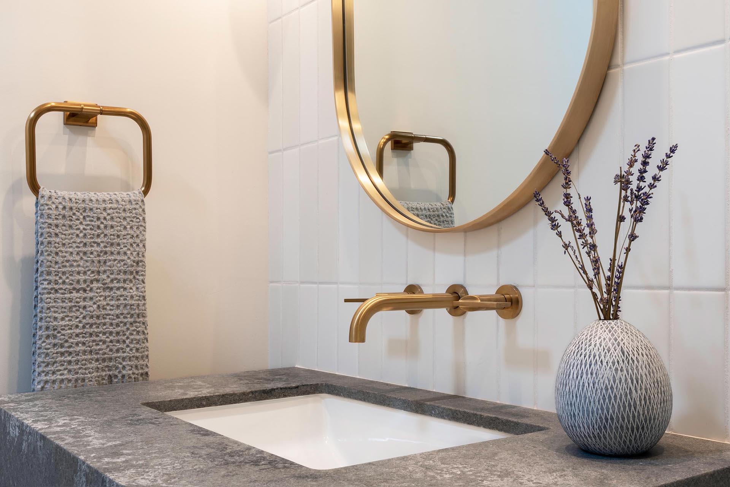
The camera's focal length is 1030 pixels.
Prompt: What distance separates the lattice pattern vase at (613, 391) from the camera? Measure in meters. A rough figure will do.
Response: 1.11 m.

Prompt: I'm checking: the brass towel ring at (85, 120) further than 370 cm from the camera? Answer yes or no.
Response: No.

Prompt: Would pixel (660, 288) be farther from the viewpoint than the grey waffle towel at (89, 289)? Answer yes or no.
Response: No.

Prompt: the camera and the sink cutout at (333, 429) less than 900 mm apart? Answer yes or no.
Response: No.

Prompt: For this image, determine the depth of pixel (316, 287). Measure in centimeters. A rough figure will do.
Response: 174 cm.

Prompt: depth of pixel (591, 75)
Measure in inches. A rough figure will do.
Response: 50 in.

